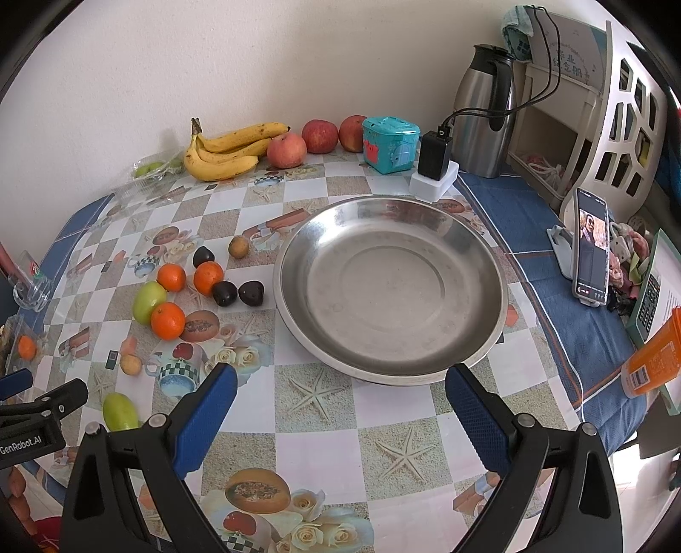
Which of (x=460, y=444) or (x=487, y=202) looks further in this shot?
(x=487, y=202)

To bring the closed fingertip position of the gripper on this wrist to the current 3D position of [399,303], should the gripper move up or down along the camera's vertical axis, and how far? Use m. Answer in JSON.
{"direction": "up", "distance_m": 0.026}

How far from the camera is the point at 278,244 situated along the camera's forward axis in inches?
12.24

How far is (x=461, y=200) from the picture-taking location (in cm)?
36.0

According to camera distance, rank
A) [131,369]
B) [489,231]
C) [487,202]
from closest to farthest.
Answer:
1. [131,369]
2. [489,231]
3. [487,202]

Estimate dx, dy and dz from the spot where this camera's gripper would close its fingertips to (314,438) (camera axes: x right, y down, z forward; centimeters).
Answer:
(-2.0, 7.8, 5.2)

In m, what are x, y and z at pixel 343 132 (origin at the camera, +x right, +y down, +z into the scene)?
(0.008, -0.310, 0.437)

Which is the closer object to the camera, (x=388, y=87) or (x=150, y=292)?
(x=150, y=292)

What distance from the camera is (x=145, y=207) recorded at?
0.394 m

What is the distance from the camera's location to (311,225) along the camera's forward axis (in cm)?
28.7

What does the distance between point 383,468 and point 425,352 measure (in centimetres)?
10.8

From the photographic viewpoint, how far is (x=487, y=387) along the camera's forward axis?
197mm

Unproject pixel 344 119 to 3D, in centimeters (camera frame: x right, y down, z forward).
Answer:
(1.0, -34.5, 43.8)

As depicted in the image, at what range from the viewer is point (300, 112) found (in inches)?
18.10

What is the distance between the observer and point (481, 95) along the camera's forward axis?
30.8 cm

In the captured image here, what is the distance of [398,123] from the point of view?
35.2 cm

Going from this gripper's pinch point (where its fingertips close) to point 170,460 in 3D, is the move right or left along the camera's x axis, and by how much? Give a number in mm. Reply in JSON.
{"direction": "left", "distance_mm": 47}

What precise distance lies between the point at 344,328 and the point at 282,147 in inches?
13.22

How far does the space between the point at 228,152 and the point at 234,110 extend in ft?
0.364

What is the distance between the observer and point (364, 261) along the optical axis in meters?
0.289

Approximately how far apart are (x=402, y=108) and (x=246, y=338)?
0.556 meters

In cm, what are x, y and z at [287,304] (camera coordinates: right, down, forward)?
(-4.4, 1.0, 22.0)

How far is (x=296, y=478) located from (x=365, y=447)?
6.0cm

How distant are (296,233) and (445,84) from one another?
514mm

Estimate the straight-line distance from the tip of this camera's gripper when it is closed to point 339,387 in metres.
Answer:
0.089

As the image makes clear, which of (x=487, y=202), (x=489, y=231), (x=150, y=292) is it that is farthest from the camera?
(x=487, y=202)

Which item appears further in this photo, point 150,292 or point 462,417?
point 150,292
